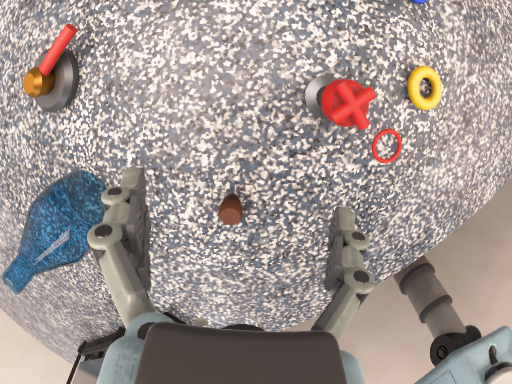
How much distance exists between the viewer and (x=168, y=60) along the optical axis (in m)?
0.228

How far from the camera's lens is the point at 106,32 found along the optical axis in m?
0.203

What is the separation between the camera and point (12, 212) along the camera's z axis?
0.317 metres

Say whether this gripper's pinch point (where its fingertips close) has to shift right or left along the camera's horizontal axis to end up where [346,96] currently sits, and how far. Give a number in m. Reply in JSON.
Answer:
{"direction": "right", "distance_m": 0.083}

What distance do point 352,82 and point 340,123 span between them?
0.039 meters

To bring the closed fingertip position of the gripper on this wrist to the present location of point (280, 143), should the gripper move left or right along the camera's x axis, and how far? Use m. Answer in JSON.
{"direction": "right", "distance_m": 0.039}

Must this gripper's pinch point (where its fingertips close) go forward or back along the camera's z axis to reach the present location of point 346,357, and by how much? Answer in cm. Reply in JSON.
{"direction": "back", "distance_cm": 9.8}

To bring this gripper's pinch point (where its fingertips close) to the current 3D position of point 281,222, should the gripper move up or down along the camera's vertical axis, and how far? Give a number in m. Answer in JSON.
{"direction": "down", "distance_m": 0.032}

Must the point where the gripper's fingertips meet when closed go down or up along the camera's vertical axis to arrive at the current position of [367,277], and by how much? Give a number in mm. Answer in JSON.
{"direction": "down", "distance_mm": 27}

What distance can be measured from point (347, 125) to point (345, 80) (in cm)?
4.3

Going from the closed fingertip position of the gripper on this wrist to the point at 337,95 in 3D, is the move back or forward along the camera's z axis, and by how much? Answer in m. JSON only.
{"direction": "forward", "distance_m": 0.036}

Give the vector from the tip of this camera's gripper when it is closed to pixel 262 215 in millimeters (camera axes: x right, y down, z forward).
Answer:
(18, 21, 177)

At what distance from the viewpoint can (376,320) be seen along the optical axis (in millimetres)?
1322

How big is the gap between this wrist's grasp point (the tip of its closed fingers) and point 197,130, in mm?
159

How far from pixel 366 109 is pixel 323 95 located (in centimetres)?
4.1

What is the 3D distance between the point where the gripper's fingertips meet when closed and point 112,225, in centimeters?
7.9

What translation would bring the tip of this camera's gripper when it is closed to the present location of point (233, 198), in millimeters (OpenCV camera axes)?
(-18, -3, 142)

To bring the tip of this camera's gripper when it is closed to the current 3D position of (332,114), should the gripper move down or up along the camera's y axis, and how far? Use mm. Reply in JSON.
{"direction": "up", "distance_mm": 74}

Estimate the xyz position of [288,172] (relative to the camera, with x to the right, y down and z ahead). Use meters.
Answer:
(0.041, -0.024, 0.294)

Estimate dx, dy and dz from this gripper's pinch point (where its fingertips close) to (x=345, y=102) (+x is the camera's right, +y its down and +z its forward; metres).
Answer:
(0.083, -0.084, 0.032)
